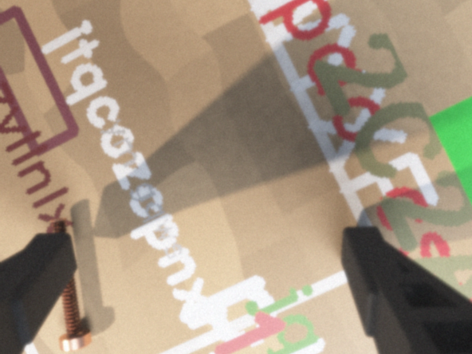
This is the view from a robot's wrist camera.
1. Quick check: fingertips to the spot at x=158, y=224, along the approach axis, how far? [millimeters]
About 9 millimeters
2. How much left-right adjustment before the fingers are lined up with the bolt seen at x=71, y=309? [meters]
0.034 meters to the left
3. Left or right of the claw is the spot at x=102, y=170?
Left
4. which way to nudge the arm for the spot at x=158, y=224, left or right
Left
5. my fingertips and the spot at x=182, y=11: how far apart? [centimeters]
About 5.8 centimeters
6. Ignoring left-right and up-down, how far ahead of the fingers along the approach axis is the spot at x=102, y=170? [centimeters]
About 1.5 centimeters
